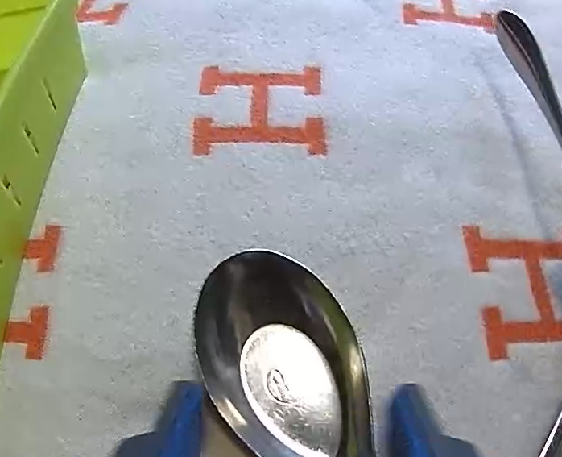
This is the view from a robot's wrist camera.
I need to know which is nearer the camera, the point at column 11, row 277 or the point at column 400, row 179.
The point at column 11, row 277.

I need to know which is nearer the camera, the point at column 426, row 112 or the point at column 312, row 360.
The point at column 312, row 360.

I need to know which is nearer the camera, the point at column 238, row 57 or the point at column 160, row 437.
The point at column 160, row 437.

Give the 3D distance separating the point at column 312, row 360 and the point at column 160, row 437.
Around 1.9 inches.

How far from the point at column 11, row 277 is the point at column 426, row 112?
Around 6.0 inches.

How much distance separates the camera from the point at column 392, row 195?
Around 6.2 inches.

